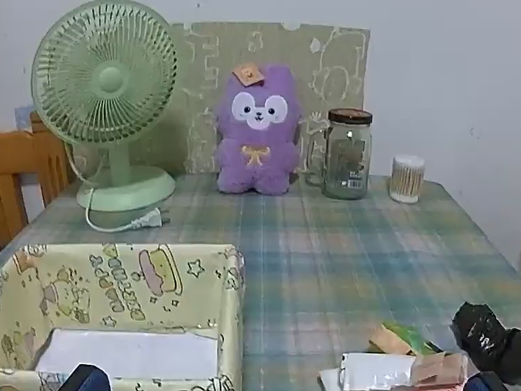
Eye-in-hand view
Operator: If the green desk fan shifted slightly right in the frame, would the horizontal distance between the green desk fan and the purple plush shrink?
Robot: yes
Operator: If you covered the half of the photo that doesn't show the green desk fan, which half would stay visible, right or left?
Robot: left
